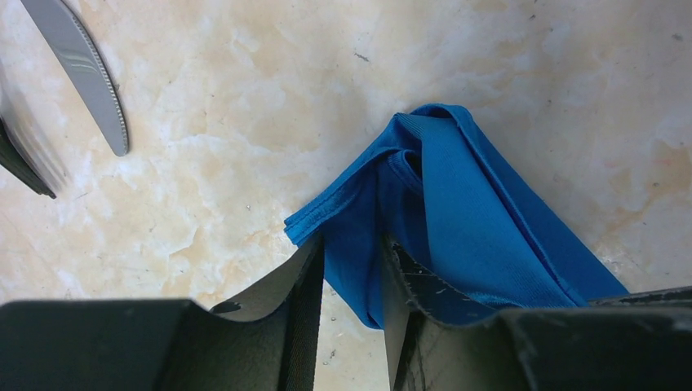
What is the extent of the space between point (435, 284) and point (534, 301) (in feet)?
0.10

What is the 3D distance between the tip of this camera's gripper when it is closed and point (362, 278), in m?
0.02

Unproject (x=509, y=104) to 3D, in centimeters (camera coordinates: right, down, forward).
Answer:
(6.3, -3.6, 13.9)

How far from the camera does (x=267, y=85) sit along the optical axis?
0.529 ft

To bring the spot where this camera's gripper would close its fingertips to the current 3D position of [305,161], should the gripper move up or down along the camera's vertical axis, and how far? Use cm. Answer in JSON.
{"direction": "up", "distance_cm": 3.5}

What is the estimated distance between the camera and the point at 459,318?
0.130 feet

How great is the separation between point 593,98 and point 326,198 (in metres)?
0.11

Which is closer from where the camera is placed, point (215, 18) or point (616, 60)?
point (616, 60)

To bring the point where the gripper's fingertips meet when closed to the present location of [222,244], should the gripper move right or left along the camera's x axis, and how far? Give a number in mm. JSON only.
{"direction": "left", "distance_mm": 67}

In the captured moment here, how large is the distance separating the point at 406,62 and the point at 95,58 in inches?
6.18

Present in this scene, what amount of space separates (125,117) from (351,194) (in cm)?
13.0

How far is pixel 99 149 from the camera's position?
19.0cm

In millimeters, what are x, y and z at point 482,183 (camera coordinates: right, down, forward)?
(41, -4, 112)

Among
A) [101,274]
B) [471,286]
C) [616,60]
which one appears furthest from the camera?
[101,274]

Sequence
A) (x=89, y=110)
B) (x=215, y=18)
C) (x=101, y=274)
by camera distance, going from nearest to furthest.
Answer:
(x=215, y=18), (x=89, y=110), (x=101, y=274)

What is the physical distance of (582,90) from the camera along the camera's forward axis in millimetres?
132

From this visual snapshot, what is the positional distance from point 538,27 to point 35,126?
26.0cm

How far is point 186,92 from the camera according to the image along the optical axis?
0.563 feet

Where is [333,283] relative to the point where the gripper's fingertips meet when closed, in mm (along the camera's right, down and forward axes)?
(-8, 20, 7)

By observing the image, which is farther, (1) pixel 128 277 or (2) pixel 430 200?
(1) pixel 128 277

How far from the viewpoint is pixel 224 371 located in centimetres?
4.6

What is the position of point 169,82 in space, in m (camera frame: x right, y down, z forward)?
(-0.090, -0.056, 0.173)

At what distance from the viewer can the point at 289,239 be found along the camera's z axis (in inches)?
6.81

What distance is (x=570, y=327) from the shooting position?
3.2 cm

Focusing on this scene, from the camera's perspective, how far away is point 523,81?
0.14 metres

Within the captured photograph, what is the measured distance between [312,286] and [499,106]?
0.329 ft
